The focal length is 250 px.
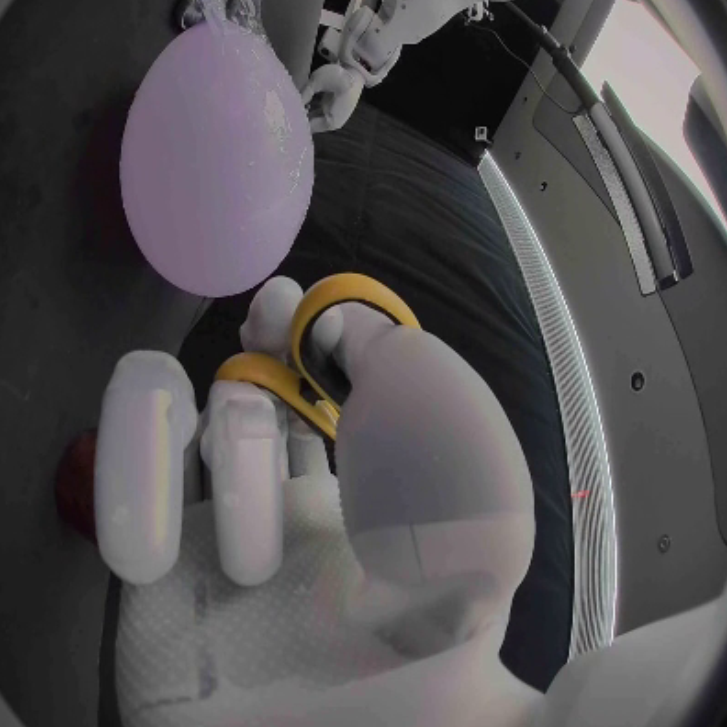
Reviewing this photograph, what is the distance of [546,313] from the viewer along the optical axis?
4.577 feet

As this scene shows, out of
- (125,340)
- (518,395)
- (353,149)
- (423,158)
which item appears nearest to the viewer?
(125,340)

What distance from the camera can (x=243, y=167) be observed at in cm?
11.3

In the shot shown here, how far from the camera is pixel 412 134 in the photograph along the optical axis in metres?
1.981

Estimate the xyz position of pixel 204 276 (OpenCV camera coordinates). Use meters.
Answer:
(-0.110, -0.050, 0.146)

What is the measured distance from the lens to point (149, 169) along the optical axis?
0.302ft

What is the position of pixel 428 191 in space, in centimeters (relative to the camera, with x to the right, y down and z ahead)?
(47.0, -93.1, 152.5)

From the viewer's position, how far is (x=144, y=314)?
0.655 feet

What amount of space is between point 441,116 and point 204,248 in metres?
2.872

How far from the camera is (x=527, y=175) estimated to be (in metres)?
1.636

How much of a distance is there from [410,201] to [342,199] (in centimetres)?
47.8

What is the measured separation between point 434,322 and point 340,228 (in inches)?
20.48

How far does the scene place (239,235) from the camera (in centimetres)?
13.7

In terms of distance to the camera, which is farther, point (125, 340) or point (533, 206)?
point (533, 206)

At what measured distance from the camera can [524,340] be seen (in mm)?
1312

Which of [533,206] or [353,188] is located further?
[533,206]

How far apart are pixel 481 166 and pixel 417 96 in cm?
90.0

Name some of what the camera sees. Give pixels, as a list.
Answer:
- yellow handles (311, 360)
